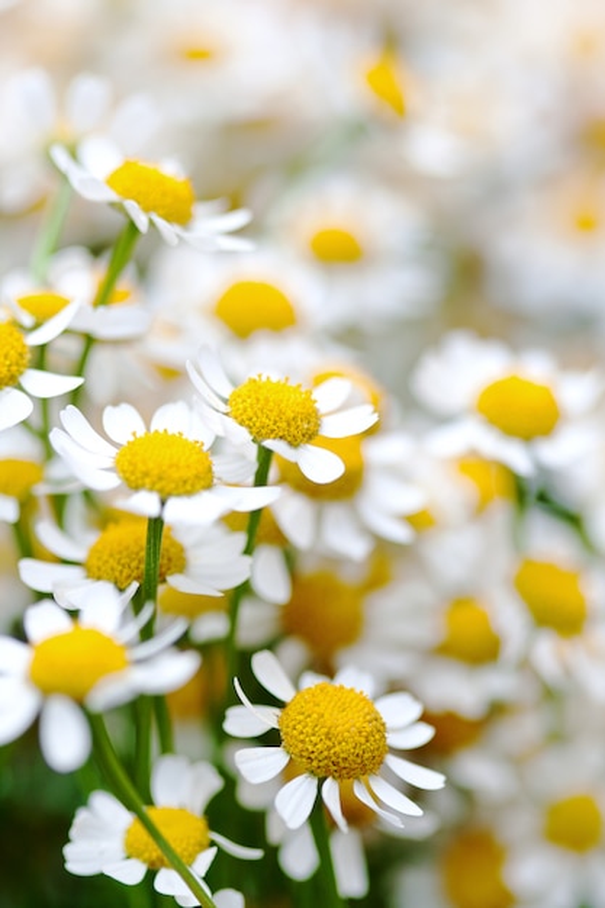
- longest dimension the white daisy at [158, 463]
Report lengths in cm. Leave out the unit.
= 2.0
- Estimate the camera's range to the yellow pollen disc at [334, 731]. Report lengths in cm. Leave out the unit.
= 16.7
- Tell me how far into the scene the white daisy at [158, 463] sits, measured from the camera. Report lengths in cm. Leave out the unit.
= 16.9
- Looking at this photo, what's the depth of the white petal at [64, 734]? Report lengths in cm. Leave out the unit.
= 14.4
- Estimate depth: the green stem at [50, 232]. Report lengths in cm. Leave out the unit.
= 21.9
